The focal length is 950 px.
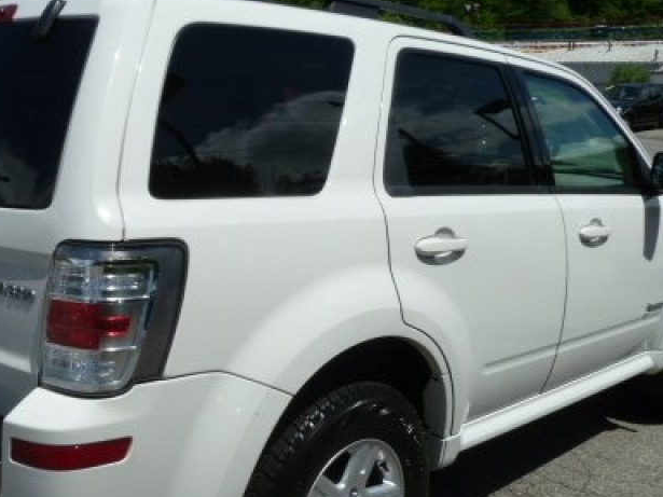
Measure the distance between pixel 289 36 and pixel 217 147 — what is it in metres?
0.48

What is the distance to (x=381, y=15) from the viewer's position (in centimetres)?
345

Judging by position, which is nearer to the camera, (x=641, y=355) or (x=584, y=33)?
(x=641, y=355)

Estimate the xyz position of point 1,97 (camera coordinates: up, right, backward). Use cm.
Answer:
(42, -92, -262)

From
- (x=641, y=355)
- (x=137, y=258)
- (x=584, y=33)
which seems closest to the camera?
(x=137, y=258)

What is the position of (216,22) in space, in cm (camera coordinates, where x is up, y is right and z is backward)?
(62, -32, -263)

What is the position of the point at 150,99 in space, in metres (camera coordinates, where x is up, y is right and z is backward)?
(0.38, -0.46, -2.43)

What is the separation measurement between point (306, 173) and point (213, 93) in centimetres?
38

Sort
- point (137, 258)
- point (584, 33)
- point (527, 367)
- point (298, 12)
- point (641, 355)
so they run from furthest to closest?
point (584, 33)
point (641, 355)
point (527, 367)
point (298, 12)
point (137, 258)

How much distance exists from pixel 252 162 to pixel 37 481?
3.42 ft

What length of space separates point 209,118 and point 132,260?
19.6 inches

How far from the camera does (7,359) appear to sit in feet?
7.94

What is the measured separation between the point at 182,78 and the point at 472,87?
53.7 inches

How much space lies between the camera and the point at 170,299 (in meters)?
2.35

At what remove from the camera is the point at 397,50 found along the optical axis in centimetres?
318

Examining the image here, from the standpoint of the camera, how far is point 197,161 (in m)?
2.52

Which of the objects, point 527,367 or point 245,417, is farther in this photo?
point 527,367

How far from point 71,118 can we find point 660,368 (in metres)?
3.33

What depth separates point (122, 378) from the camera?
2289 millimetres

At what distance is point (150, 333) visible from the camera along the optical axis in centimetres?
231

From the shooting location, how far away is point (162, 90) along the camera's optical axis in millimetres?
2461

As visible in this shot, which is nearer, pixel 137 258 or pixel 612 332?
pixel 137 258

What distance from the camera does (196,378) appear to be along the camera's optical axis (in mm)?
2404
